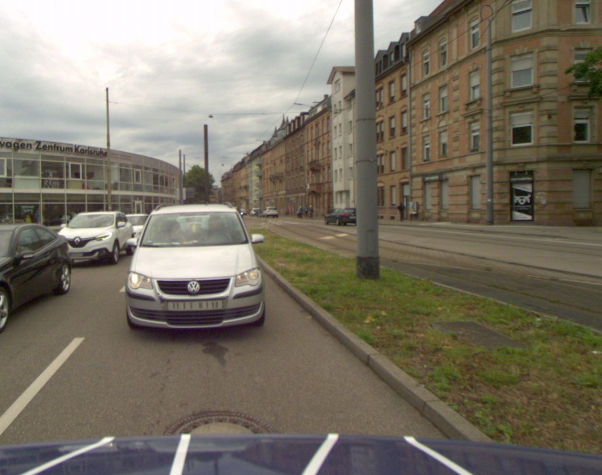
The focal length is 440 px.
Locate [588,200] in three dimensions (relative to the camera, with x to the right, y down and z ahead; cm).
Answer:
(1626, -233, 3151)

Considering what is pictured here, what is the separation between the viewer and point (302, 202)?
75597mm

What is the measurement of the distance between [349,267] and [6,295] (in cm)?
793

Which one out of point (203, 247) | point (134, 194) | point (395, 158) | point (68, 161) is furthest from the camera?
point (395, 158)

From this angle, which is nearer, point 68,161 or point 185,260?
point 185,260

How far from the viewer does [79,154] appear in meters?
33.3

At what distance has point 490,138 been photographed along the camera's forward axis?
30.9 meters

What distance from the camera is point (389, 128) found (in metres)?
45.4

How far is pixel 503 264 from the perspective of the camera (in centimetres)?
1327

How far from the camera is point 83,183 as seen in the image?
3392cm

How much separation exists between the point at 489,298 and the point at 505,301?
0.87 feet

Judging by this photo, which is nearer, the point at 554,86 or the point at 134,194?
the point at 554,86

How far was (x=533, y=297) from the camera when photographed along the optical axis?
29.0 feet

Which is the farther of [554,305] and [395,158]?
[395,158]

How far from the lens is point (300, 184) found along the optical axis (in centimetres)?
7641

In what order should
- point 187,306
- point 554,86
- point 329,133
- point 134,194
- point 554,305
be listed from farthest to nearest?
point 329,133 > point 134,194 > point 554,86 > point 554,305 > point 187,306

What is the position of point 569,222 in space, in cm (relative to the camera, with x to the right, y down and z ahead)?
(1496, -100, 3086)

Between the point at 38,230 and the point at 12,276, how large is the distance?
1175 inches

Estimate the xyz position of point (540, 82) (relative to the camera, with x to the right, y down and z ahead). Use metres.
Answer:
(13.45, -9.29, 30.24)

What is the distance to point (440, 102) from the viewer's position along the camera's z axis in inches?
1477

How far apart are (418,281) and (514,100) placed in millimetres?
24929

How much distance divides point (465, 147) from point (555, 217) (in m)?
7.30

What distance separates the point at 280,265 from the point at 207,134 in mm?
48342
